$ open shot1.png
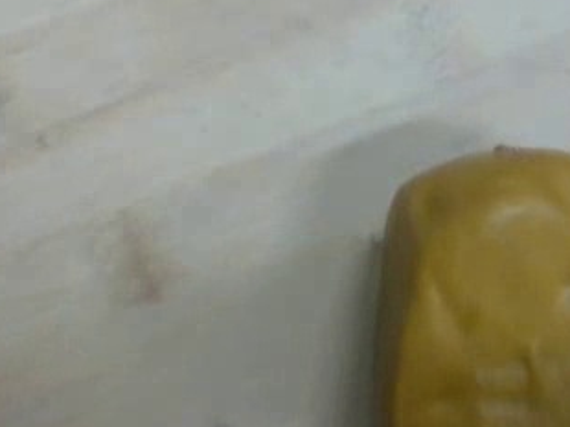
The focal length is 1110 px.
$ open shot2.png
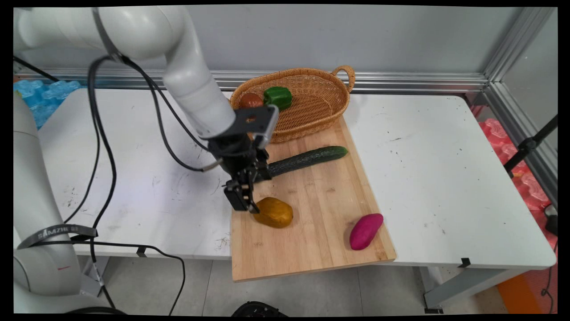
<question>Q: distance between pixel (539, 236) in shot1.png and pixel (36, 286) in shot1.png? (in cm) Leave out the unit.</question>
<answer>11.6</answer>
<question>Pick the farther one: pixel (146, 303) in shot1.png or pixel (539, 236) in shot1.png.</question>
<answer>pixel (146, 303) in shot1.png</answer>
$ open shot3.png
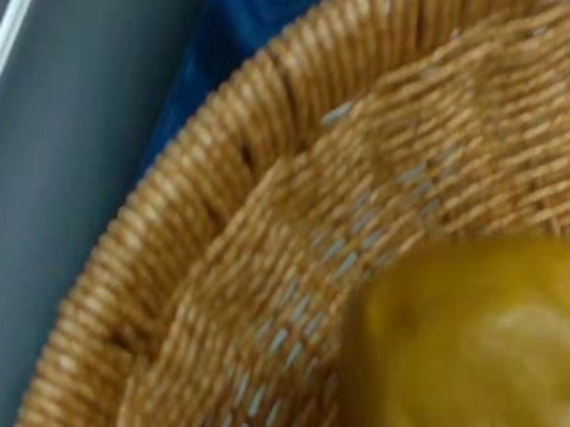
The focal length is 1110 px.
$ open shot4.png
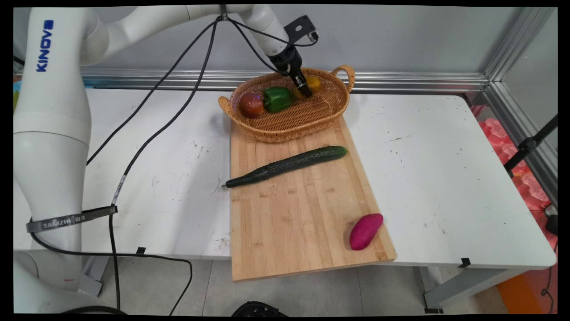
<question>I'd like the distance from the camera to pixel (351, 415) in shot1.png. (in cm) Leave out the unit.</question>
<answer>25.9</answer>
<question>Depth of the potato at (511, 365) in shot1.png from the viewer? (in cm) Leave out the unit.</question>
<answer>21.7</answer>
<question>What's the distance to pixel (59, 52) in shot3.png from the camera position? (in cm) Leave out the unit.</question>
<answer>43.1</answer>
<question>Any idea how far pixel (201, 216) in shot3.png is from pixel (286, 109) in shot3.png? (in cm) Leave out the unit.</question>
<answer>2.6</answer>
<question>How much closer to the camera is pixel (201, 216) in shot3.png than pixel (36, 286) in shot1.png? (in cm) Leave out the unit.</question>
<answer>4.7</answer>
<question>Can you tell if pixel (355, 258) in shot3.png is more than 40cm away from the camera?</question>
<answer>No</answer>
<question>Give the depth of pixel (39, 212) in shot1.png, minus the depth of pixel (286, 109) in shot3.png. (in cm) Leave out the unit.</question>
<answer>4.8</answer>
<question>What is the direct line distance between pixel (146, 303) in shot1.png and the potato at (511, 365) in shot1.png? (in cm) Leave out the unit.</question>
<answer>8.9</answer>
